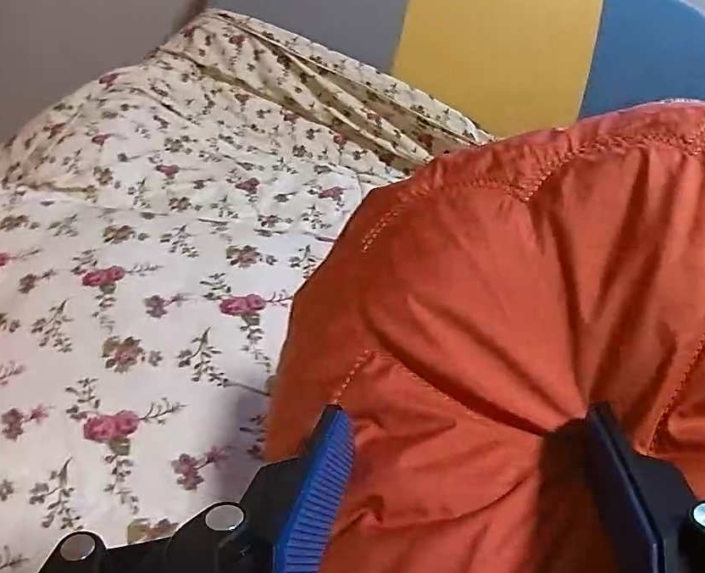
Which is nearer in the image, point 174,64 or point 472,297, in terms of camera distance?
point 472,297

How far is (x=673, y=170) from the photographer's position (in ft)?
0.389

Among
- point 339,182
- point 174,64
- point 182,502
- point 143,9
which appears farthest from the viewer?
point 143,9

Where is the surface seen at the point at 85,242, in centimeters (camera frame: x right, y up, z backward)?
(-20.4, 3.2, -35.7)

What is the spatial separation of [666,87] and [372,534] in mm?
1144

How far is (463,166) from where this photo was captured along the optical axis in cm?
15.5

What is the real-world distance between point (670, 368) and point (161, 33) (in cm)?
139.8

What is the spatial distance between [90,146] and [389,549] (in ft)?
1.915

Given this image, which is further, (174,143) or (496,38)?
(496,38)

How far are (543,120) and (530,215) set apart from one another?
0.900m

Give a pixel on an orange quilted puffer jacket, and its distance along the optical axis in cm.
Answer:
[641,316], 11.0 cm

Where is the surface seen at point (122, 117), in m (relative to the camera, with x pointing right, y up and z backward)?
(-0.298, 0.205, -0.588)

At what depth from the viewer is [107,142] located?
552mm

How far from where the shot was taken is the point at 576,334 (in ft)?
0.384

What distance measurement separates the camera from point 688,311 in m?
0.105

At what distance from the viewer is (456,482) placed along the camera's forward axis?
106 mm

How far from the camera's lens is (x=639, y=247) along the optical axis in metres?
0.116

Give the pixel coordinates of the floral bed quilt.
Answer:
(5, 316)

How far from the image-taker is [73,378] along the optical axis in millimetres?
264
